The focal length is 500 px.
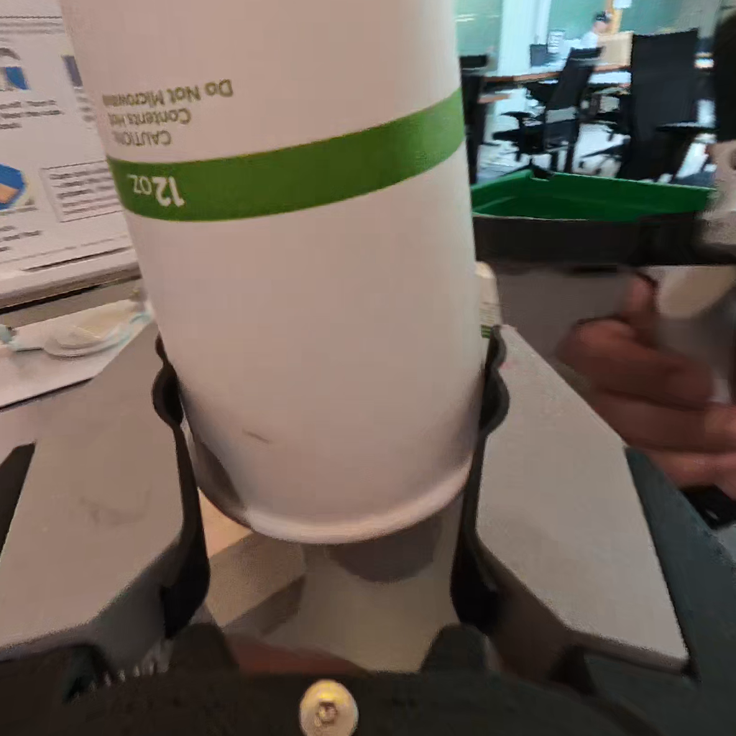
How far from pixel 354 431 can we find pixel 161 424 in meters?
0.036

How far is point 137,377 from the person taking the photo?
101mm

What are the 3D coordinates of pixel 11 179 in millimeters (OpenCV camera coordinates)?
(-263, -138, 349)

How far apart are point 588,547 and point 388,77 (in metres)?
0.072

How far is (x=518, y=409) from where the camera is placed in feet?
0.327

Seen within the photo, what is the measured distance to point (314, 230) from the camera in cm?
7.6

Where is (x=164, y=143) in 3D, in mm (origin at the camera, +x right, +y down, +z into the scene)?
(-30, -33, 71)

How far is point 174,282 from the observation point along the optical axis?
85 millimetres

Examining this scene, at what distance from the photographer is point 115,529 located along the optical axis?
70 millimetres

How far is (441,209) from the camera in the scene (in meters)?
0.086

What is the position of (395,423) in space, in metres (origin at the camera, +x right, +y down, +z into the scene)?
(0.005, 0.011, 0.097)

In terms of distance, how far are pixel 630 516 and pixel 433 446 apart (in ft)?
0.124

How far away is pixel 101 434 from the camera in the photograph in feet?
0.285

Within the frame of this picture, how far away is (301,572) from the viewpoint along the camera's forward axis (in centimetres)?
26.7

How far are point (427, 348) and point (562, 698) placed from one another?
0.057 m

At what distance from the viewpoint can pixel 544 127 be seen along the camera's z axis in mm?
3664
